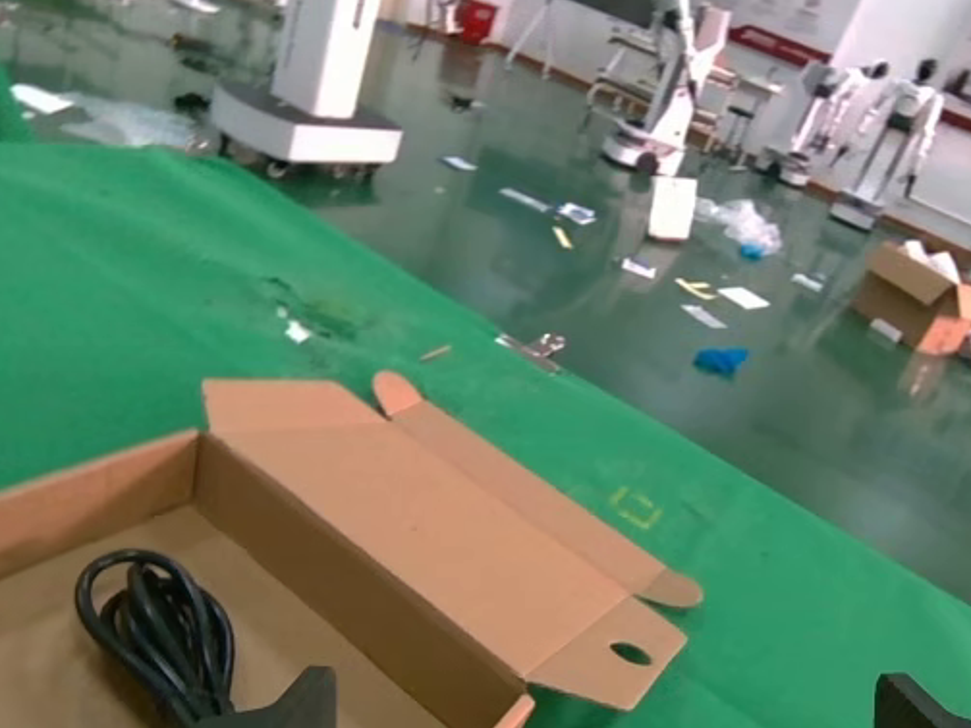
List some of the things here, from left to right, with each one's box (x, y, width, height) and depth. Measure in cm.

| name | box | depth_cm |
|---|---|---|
| clear plastic bag | [62, 93, 135, 56] | 305.5 |
| coiled black cable | [75, 548, 161, 180] | 33.8 |
| clear plastic bag | [724, 201, 58, 54] | 488.7 |
| white humanoid robot | [763, 62, 127, 125] | 594.3 |
| white humanoid robot | [832, 60, 112, 170] | 568.3 |

